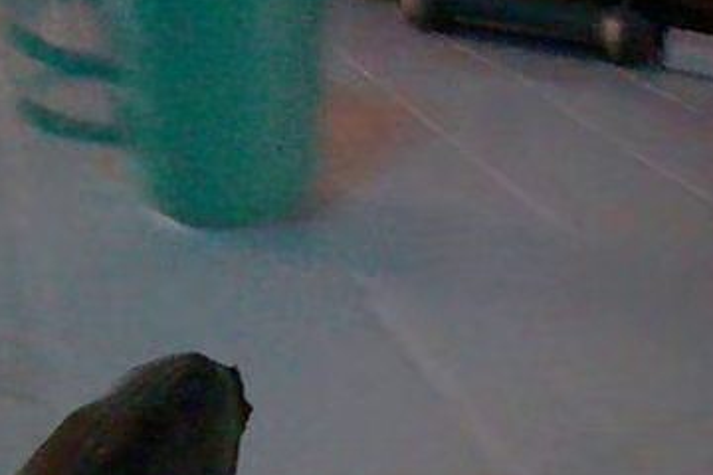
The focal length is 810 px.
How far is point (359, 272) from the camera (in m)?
0.297
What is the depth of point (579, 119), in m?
0.497
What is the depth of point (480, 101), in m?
0.499
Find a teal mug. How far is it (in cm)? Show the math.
Pixel: (246, 123)
Opposite edges: (48, 70), (319, 93)
Apparent size = √((319 − 48)² + (93 − 70)²) = 272 px
True size ≈ 9.4 cm
Distance from the camera = focal length × true size / apparent size = 810 × 9.4 / 272 = 28.0 cm
